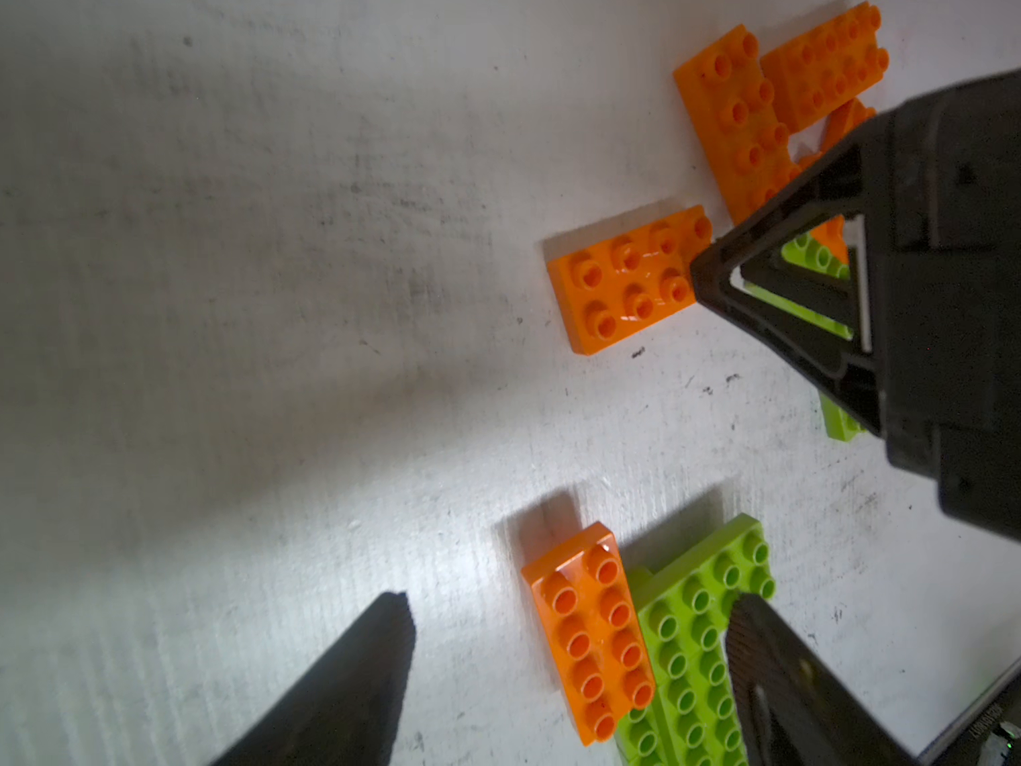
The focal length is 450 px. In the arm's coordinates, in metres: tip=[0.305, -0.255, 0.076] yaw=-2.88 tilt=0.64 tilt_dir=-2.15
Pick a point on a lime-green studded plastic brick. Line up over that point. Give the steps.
Lime-green studded plastic brick: pixel (683, 599)
Where the gripper would land: (481, 516)
Error right in the image ≈ 0.069 m
Error up in the image ≈ -0.036 m
Image right, in the arm's axes = (cos(yaw), sin(yaw)) = (cos(-2.88), sin(-2.88)) = (-0.966, -0.259)
Image up, in the arm's axes = (-sin(yaw), cos(yaw)) = (0.259, -0.966)
Move = error right × image right + error up × image up = 0.069 × (-0.966, -0.259) + (-0.036) × (0.259, -0.966) = (-0.076, 0.017) m
Target = tip + move = (0.305, -0.255) + (-0.076, 0.017) = (0.229, -0.238) m
Length of the move = √((-0.076)² + 0.017²) = 0.078 m
Lined up to begin with (within 0.02 m)? 0.078 ≥ 0.02, so no
